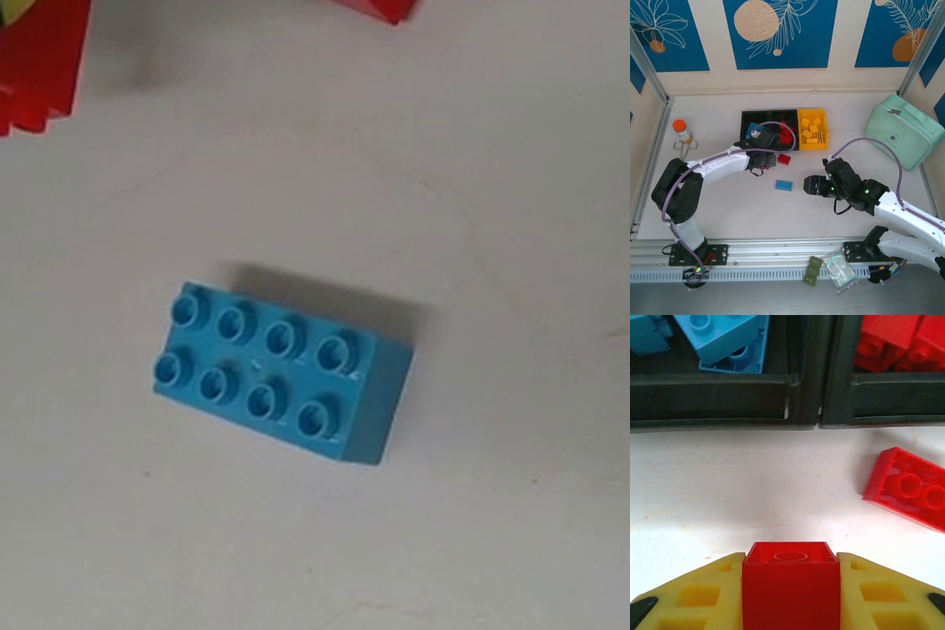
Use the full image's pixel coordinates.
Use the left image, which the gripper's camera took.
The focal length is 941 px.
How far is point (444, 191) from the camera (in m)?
0.237
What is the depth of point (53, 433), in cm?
29.8
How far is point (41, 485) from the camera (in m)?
0.298
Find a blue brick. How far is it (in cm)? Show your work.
Position in the image: (282, 371)
Opposite edges: (262, 433), (298, 312)
Size in pixels = √((298 − 262)² + (433 − 312)²) = 126 px
Actual size ≈ 3.1 cm
Distance = focal length × actual size ÷ size in pixels = 941 × 3.1 ÷ 126 = 23.2 cm
